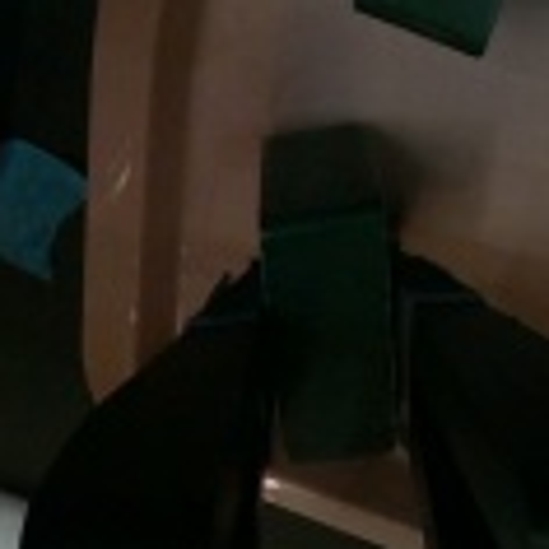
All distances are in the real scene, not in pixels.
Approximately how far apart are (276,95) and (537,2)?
2.07 inches

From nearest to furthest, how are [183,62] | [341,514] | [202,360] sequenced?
[202,360], [183,62], [341,514]

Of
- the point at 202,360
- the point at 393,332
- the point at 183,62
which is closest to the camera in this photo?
the point at 202,360

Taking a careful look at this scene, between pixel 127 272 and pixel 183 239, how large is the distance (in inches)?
0.52

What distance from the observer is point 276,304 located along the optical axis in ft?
0.40

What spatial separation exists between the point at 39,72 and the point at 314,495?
0.308 feet

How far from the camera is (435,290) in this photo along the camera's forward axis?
120mm

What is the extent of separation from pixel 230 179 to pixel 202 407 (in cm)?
7.0

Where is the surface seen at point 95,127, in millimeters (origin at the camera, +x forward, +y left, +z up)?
(149, 36, 23)

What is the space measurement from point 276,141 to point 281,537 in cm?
8.0

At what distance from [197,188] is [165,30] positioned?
0.090 ft

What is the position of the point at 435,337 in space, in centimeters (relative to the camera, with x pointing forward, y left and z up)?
(10.5, -2.3, -0.7)

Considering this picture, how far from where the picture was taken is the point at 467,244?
154 mm

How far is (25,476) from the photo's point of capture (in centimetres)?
19.1

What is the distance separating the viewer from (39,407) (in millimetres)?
184

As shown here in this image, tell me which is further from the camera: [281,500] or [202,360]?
[281,500]

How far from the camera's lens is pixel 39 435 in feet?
0.61

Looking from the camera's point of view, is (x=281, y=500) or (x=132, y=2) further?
(x=281, y=500)

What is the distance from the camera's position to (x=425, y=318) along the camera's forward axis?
111 millimetres

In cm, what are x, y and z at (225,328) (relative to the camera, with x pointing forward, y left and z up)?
(11.3, 0.7, -0.6)

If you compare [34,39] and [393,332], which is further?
[34,39]

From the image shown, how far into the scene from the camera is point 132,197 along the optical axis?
0.501 feet

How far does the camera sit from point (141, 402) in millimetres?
93
